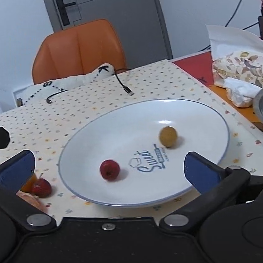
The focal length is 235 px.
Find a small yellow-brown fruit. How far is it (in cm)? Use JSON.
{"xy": [168, 137], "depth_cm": 28.6}
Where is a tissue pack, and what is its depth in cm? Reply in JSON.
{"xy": [245, 68], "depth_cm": 34.8}
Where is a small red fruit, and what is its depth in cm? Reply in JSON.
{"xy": [109, 169], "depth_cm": 26.6}
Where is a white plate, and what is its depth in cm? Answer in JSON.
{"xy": [202, 118], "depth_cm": 29.0}
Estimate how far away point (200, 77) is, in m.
0.500
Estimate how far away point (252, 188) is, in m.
0.074
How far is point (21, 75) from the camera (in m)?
1.855
